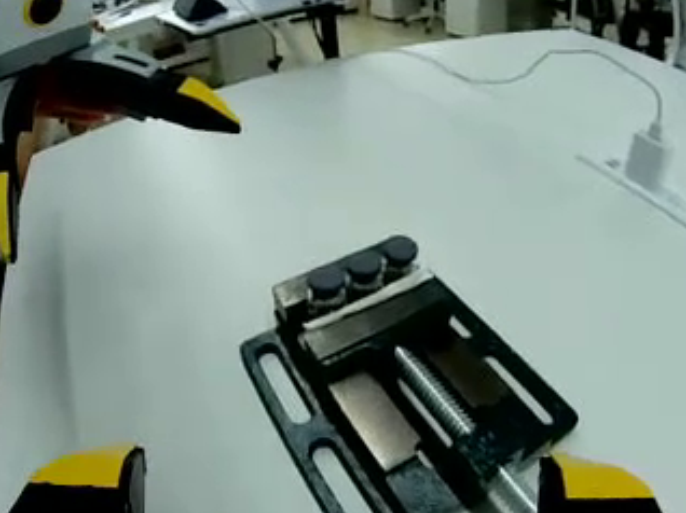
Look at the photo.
<question>What depth does the camera see the spot at pixel [570, 341] at? (Unit: cm) Write numbers in words.</question>
<answer>Twenty-six centimetres.</answer>
<question>Depth reading at the vise located at [408, 404]? (Unit: cm) Write numbers in words.</question>
<answer>Twenty-one centimetres.</answer>
<question>What's the spatial distance between the vise located at [408, 404] and the spot at pixel [227, 14]? (Unit: cm) Write numbers in words.</question>
<answer>Sixty-nine centimetres.</answer>
<question>Estimate, in the real 3D scene, the distance from the spot at pixel [570, 341] to the spot at pixel [359, 199]. (Unit: cm) Write numbers in words.</question>
<answer>Twenty-one centimetres.</answer>
<question>How far away does the spot at pixel [570, 268] sit from the point where this was shot? (Unit: cm) Write numbers in words.</question>
<answer>Thirty-one centimetres.</answer>
